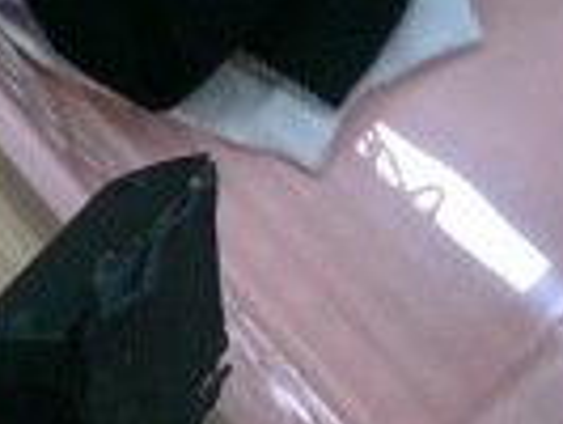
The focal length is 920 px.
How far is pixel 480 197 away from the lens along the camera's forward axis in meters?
0.232

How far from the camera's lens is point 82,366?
0.070 m

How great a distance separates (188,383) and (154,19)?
0.505ft

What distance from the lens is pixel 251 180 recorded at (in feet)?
0.806

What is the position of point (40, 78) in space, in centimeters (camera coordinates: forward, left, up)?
(25.4, 6.2, 3.5)

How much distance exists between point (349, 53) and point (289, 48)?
1.5 cm

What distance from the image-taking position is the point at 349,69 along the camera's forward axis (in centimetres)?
23.0

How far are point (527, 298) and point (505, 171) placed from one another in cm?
3.3

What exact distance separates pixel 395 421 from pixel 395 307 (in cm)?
2.7

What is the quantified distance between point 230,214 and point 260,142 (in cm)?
2.0

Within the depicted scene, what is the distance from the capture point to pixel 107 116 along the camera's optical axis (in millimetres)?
257

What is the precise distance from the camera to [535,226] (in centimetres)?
22.7

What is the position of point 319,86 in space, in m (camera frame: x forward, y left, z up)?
(0.231, -0.010, 0.031)

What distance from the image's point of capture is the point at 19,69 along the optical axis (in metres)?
0.226

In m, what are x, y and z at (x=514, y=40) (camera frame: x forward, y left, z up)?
(0.242, -0.063, 0.047)

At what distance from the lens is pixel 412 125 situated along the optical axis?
24.1 centimetres

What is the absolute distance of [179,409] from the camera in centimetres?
8.9
